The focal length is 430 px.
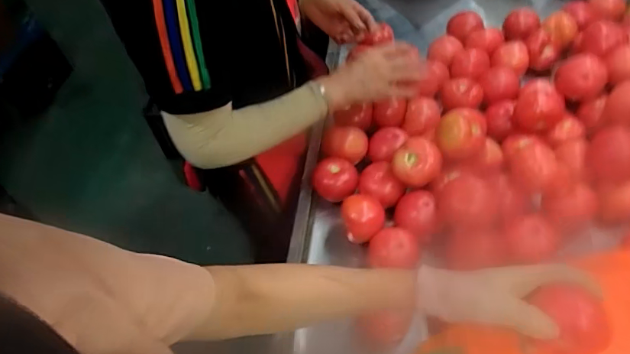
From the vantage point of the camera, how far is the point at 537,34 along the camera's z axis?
82.6cm

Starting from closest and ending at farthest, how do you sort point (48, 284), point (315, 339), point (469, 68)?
point (48, 284), point (315, 339), point (469, 68)

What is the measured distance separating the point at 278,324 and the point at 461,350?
22.0 cm

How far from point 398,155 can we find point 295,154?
22.6 cm

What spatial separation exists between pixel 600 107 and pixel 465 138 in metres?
0.272

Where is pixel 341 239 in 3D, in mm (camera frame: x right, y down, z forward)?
(43, 101, 700)

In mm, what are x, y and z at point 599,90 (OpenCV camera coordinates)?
(465, -141, 690)

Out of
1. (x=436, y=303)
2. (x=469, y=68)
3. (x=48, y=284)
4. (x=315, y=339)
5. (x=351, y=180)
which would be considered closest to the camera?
(x=48, y=284)

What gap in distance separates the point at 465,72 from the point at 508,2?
1.226 feet

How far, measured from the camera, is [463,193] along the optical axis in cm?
59.8

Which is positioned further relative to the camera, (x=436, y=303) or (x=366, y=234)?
(x=366, y=234)

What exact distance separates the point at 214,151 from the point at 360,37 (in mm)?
372

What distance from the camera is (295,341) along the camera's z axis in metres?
0.591

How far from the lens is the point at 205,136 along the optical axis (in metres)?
0.552

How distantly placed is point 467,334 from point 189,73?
1.441 ft

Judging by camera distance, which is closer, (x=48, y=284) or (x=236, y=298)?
(x=48, y=284)

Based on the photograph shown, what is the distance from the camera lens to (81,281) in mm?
253

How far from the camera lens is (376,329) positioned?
0.568 metres

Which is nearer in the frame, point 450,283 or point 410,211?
point 450,283

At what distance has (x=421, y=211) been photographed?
63.6cm

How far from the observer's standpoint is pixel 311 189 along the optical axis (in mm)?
713

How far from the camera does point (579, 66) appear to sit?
68.1cm

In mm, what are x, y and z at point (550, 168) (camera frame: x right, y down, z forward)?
(334, -12, 606)
